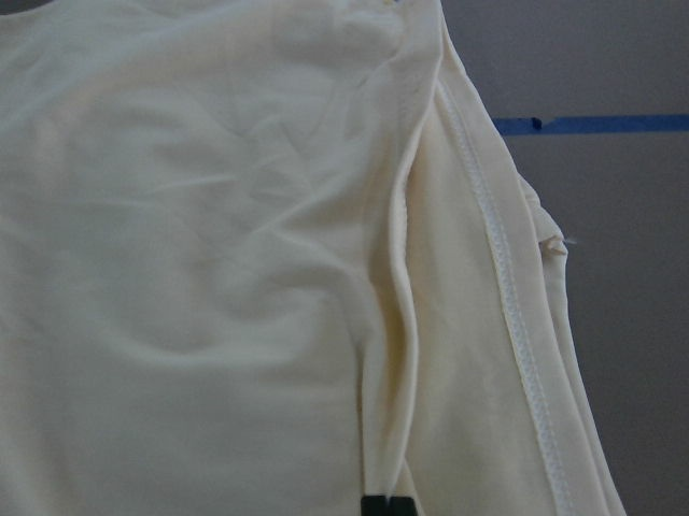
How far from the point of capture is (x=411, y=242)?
20.4 centimetres

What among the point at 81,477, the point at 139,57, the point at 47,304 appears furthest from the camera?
the point at 139,57

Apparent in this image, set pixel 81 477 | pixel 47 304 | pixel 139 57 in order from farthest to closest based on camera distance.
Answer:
pixel 139 57
pixel 47 304
pixel 81 477

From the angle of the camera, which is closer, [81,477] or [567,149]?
[81,477]

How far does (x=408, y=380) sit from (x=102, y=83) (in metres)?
0.186

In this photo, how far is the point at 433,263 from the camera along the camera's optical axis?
0.654 feet

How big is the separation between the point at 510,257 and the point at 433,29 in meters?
0.121

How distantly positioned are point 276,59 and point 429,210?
0.346 feet

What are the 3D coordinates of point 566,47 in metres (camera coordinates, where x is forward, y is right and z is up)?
(0.265, 0.118, 0.111)

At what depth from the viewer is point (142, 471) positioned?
16.8 centimetres

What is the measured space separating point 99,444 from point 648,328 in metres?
0.217

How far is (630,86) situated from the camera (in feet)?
0.839

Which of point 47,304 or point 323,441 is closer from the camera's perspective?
point 323,441

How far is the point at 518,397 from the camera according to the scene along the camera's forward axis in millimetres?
181

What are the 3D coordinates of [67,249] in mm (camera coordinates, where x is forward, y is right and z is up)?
(203, -114, 3)

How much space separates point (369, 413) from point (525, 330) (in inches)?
2.68

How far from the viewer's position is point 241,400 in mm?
175

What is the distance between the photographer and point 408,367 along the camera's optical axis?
0.181 m

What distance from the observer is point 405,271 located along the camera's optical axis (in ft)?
0.642

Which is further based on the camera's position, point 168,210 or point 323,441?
point 168,210

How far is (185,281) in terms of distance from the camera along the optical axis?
0.642ft

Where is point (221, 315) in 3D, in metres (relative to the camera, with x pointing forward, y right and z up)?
(0.190, -0.048, -0.023)

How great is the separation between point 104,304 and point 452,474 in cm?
14.4
